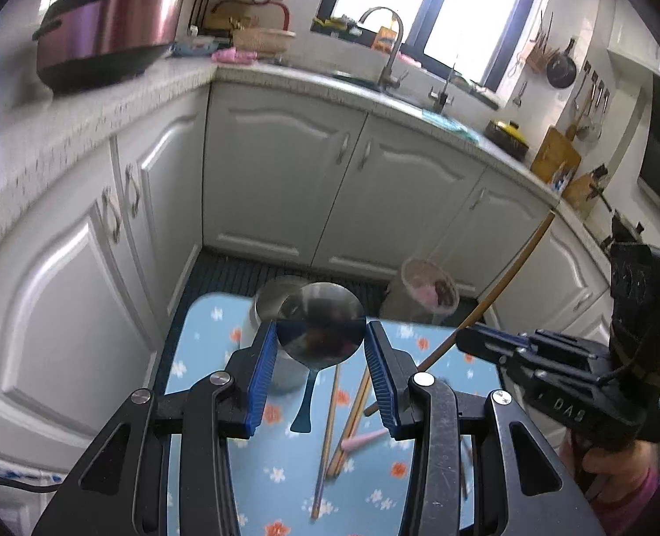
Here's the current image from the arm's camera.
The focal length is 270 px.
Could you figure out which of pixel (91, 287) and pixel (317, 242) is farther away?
Pixel (317, 242).
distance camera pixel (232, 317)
~38.3 centimeters.
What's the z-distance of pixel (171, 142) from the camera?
~48.3 centimeters.
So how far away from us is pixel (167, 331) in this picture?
~72.5 centimeters.
